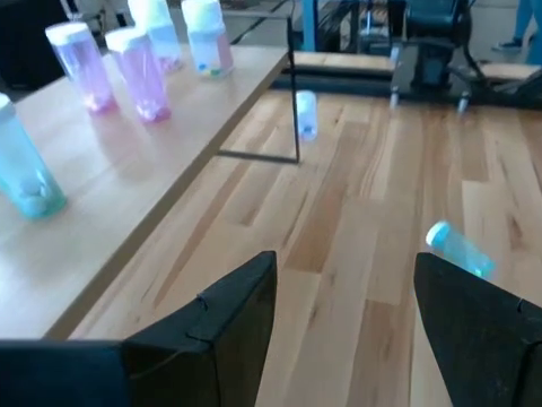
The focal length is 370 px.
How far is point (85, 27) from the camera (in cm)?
26.3
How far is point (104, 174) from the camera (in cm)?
22.8
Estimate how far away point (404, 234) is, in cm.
37.7
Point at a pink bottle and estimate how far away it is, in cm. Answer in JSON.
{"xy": [70, 37], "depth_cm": 25.5}
